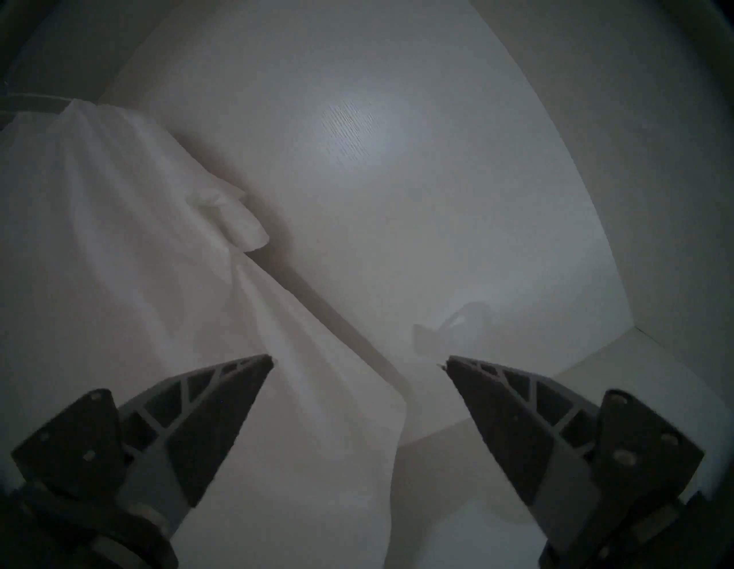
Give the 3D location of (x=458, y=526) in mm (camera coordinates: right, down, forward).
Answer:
(148, 375, 367)

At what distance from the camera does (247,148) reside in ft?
1.411

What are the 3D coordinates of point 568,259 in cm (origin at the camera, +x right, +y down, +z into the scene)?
(34.9, -3.9, 43.5)

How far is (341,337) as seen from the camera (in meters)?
0.519

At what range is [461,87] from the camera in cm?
37.4

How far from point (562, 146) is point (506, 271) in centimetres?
21.7

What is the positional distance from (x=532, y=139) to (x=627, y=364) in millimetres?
417

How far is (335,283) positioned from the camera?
488 mm

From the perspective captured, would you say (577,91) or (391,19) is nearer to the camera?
(577,91)

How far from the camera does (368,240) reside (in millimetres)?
459

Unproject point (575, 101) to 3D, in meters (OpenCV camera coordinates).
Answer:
(0.278, -0.237, 0.301)

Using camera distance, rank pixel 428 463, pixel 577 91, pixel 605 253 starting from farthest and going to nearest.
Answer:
pixel 428 463, pixel 605 253, pixel 577 91

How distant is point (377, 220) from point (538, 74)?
31.7 cm

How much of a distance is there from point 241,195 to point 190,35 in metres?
0.305

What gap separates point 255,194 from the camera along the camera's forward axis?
0.453m

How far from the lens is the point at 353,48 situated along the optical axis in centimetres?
37.1

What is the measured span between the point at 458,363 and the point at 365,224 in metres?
0.369

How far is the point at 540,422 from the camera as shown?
0.210 feet

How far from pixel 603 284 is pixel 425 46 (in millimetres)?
493

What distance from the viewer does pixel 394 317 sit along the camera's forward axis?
497 millimetres

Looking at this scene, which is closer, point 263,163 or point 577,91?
point 577,91

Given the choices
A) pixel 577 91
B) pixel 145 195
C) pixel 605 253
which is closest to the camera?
pixel 577 91

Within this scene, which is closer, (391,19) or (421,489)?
(391,19)
